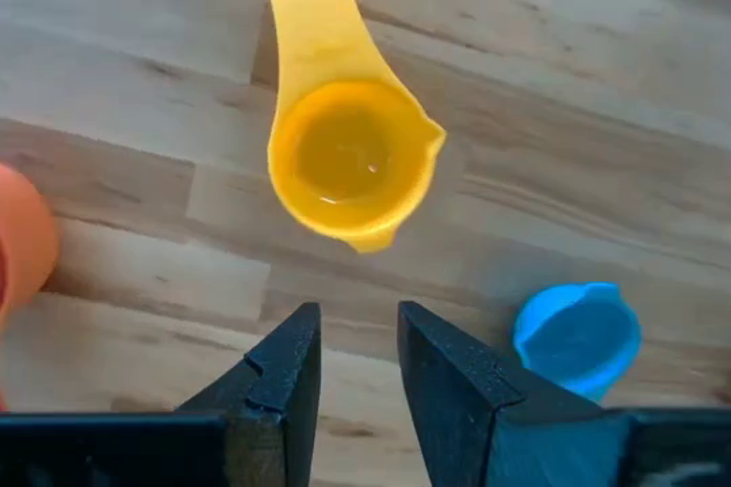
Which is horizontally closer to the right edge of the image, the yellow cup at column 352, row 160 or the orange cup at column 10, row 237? the yellow cup
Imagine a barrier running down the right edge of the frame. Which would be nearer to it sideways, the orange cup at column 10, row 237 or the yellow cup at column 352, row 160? the yellow cup
